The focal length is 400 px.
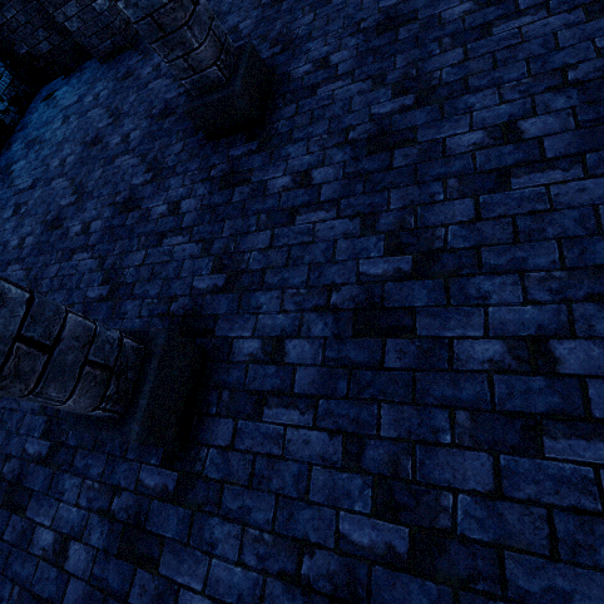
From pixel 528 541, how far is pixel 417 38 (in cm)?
367

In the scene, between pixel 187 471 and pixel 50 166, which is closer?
pixel 187 471

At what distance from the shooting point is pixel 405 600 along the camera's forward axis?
1997 millimetres

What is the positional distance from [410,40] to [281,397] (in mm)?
3248

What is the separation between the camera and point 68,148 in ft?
19.8

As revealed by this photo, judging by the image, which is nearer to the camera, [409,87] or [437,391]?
[437,391]

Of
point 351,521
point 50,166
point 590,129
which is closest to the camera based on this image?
point 351,521

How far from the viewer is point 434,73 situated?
3.19m

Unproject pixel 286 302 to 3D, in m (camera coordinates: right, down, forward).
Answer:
(-0.12, -0.01, 2.93)

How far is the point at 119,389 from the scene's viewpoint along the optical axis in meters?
2.43

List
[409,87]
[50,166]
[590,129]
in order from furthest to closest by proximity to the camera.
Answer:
[50,166] → [409,87] → [590,129]

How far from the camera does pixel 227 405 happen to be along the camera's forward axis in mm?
2802

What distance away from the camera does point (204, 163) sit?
411 cm

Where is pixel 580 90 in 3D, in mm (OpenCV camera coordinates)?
(1752, -1345, 2583)

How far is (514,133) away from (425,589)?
2.62m

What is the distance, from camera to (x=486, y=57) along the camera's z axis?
3.02 meters

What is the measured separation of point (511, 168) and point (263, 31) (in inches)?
149

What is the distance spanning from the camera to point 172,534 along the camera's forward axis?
2.61 meters

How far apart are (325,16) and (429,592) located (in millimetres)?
5016

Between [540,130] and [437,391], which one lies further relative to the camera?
[540,130]

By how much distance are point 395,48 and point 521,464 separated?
339cm

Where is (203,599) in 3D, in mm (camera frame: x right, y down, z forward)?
(-563, 1647, 2373)

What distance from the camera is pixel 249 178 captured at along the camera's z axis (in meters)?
3.68
